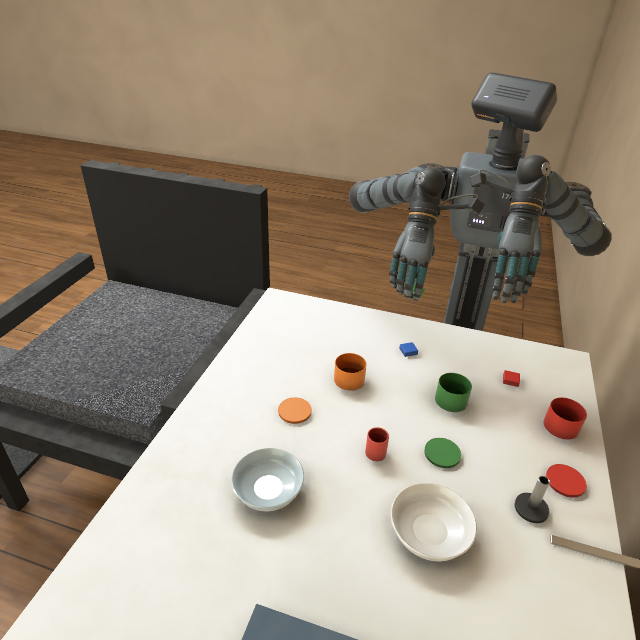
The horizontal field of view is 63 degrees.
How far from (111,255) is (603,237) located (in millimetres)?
1674

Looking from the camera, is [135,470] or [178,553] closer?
[178,553]

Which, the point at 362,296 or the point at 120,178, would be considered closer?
the point at 120,178

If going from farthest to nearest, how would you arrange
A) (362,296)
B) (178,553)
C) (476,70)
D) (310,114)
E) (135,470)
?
(310,114) > (476,70) > (362,296) > (135,470) > (178,553)

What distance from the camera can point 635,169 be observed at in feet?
6.989

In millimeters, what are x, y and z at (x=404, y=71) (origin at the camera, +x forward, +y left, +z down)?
(3880, -629, -1851)

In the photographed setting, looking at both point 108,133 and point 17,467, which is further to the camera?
point 108,133

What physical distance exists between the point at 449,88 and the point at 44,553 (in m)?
3.767

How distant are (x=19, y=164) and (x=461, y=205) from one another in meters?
4.690

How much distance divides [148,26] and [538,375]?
443.7 centimetres

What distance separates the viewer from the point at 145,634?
714 mm

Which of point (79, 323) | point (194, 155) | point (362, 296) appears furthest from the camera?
point (194, 155)

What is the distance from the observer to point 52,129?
5.138 m

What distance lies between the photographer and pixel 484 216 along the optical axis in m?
1.428

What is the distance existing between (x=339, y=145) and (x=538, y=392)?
3.606 meters

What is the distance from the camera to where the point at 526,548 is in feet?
2.742

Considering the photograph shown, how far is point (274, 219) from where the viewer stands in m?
3.828

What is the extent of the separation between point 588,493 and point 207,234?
1385 millimetres

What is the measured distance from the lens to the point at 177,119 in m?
4.664

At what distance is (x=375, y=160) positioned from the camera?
4320mm

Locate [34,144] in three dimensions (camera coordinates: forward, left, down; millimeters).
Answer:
(5001, 2742, -1685)

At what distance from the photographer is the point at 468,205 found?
1065 millimetres

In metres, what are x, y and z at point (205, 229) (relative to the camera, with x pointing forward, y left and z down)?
(1.807, 0.397, -0.314)
